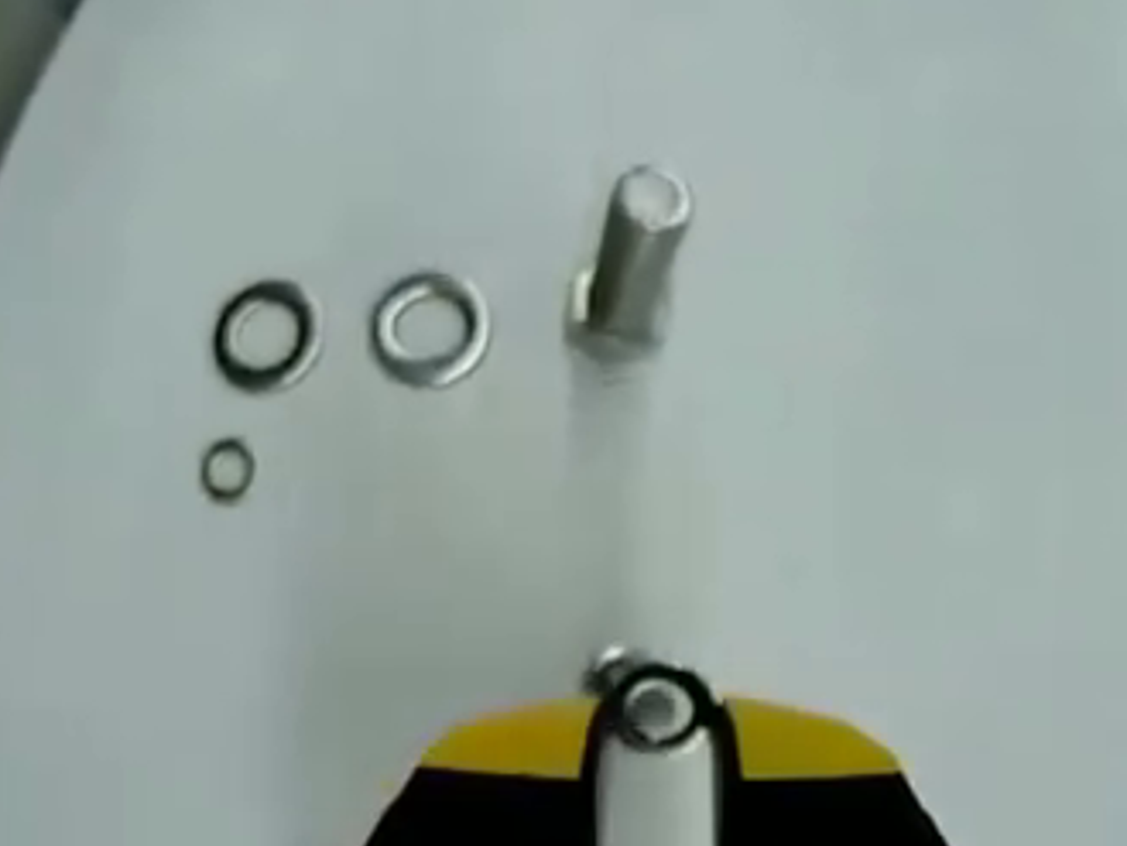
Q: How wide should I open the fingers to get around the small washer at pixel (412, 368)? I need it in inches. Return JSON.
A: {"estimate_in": 1.4}
